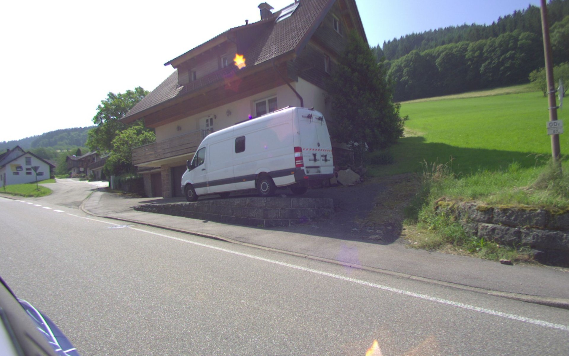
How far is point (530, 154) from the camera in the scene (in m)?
10.8

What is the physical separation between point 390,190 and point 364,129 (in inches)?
194

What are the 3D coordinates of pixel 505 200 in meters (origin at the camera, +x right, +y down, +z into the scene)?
(4.06, 0.42, 5.34)

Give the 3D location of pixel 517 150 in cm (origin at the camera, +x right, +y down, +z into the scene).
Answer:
(951, -101, 1184)

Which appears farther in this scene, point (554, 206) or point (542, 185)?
point (542, 185)

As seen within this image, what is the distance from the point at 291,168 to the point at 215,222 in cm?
349

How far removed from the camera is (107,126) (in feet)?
113

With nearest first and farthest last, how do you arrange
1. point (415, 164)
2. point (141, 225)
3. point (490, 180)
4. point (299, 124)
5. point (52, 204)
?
point (490, 180)
point (299, 124)
point (141, 225)
point (415, 164)
point (52, 204)

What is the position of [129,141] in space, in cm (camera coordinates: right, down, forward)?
(-1423, -322, 2800)

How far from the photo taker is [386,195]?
31.8 ft

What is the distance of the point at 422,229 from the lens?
6652 mm

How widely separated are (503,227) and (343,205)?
4.69 metres

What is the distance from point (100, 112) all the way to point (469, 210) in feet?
129

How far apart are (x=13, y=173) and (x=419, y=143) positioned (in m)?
90.7

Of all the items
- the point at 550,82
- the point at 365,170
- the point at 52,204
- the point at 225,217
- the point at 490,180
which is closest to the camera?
the point at 550,82

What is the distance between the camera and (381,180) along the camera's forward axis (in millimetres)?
11900

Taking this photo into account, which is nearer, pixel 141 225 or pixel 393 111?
pixel 141 225

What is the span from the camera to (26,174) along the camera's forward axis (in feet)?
243

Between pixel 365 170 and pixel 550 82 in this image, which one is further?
pixel 365 170

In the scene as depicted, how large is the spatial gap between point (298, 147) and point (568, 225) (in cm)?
572

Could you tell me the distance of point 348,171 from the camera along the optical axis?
40.3ft

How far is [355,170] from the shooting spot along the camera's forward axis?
12.5 metres

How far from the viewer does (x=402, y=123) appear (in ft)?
50.1
